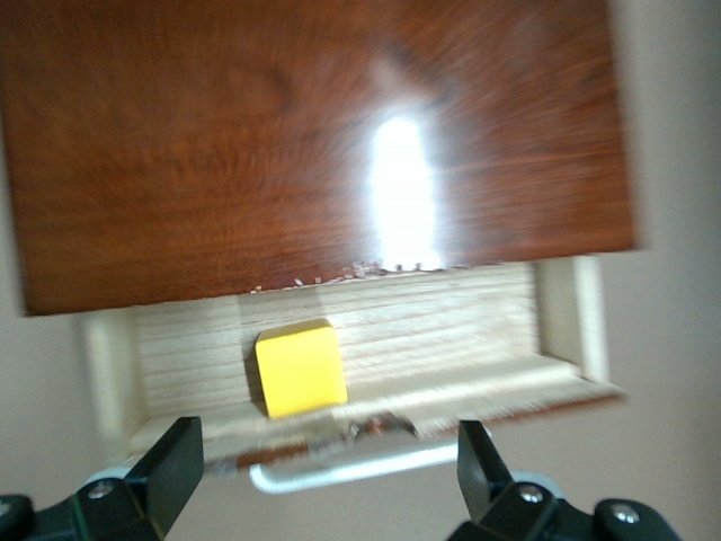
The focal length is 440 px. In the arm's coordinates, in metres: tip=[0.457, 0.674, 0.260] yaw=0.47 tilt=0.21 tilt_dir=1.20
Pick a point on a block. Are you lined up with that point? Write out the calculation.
Block: at (300, 366)
Spot straight below the gripper: (315, 366)
Offset right in the image ≈ -0.010 m
Offset up in the image ≈ 0.001 m
Image right, in the arm's axes = (cos(yaw), sin(yaw)) = (cos(0.47), sin(0.47)) = (0.892, 0.453)
Image up, in the arm's axes = (-sin(yaw), cos(yaw)) = (-0.453, 0.892)
Move = offset right × image right + offset up × image up = -0.010 × (0.892, 0.453) + 0.001 × (-0.453, 0.892) = (-0.009, -0.004) m
Goal = tip + move = (0.457, 0.674) + (-0.009, -0.004) = (0.448, 0.670) m
Distance to move = √((-0.009)² + (-0.004)²) = 0.010 m
Lined up (within 0.02 m)? 0.010 < 0.02, so yes
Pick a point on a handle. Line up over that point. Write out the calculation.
Handle: at (349, 468)
Spot straight below the gripper: (315, 366)
Offset right in the image ≈ 0.022 m
Offset up in the image ≈ -0.069 m
Image right, in the arm's axes = (cos(yaw), sin(yaw)) = (cos(0.47), sin(0.47)) = (0.892, 0.453)
Image up, in the arm's axes = (-sin(yaw), cos(yaw)) = (-0.453, 0.892)
Move = offset right × image right + offset up × image up = 0.022 × (0.892, 0.453) + (-0.069) × (-0.453, 0.892) = (0.051, -0.052) m
Goal = tip + move = (0.457, 0.674) + (0.051, -0.052) = (0.508, 0.622) m
Distance to move = √(0.051² + (-0.052)²) = 0.073 m
Already lined up (within 0.02 m)? 0.073 ≥ 0.02, so no
